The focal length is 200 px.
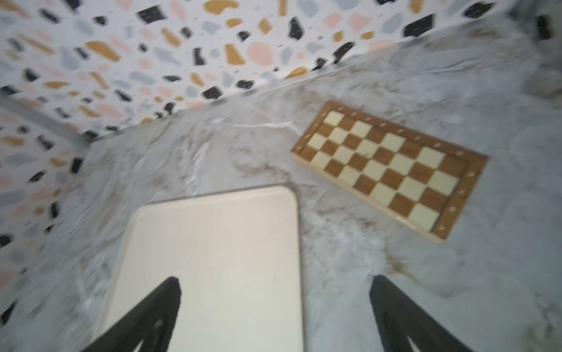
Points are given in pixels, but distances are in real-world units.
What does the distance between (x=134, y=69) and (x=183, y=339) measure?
55.1 centimetres

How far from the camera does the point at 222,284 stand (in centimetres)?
31.5

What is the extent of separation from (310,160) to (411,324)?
0.268m

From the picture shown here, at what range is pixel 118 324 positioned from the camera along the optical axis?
2.58 inches

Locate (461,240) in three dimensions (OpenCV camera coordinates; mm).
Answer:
(230, 77, 245)

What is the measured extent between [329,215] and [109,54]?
58.4 cm

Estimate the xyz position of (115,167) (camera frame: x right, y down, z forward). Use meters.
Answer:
(-0.460, -0.020, 0.560)

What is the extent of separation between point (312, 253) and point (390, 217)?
4.77 inches

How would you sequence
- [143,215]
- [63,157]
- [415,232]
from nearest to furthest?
[415,232] < [143,215] < [63,157]

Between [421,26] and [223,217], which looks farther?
[421,26]

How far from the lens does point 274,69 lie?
0.484 metres

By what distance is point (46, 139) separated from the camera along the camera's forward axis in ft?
2.009

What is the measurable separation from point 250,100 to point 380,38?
310 mm

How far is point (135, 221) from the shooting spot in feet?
1.434

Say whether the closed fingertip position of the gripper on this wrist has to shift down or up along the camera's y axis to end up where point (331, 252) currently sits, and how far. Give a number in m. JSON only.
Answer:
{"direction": "down", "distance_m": 0.055}

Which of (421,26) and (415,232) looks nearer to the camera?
(415,232)

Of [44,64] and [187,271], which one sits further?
[44,64]

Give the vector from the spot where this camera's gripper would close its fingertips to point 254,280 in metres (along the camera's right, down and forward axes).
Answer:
(-0.035, 0.101, 0.207)

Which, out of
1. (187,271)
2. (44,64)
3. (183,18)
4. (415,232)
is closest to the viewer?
(415,232)

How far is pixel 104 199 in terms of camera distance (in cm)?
51.5

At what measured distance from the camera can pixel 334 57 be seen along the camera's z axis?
0.459 metres

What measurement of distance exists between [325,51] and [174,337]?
58.4 cm

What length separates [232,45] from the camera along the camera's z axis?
1.439 feet

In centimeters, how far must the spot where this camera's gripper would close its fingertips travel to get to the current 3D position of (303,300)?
21.3

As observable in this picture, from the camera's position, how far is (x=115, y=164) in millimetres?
567

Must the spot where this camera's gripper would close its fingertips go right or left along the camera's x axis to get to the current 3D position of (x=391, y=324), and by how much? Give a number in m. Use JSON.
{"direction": "right", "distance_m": 0.048}

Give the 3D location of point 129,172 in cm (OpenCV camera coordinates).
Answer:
(-39.6, -0.4, 52.7)
